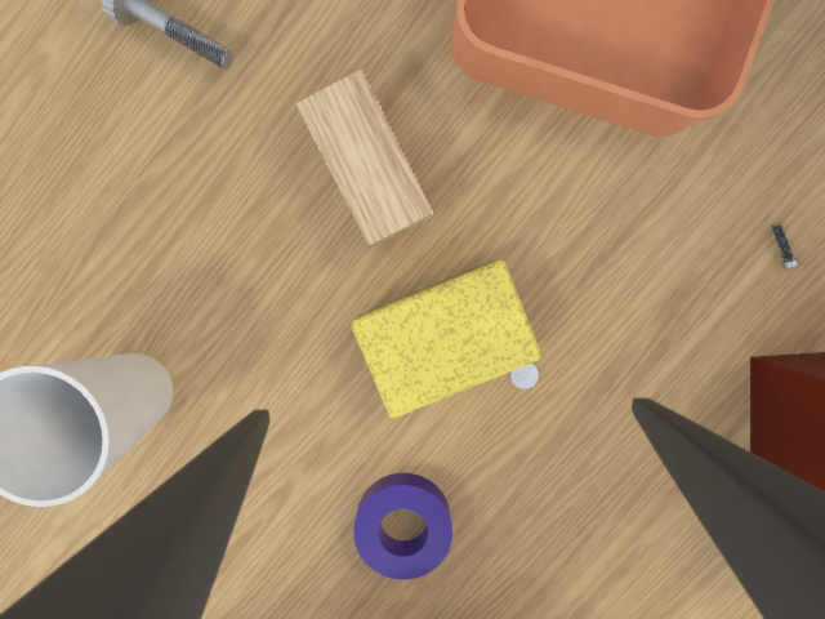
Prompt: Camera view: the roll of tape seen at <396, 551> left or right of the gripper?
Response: left

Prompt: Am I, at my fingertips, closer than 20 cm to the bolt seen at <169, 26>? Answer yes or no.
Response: no

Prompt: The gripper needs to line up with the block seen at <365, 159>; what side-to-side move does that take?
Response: left by 3.2 cm

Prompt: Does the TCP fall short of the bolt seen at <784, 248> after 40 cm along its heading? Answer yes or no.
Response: no

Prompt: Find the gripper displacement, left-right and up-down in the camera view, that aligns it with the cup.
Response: left by 21.2 cm / down by 10.1 cm

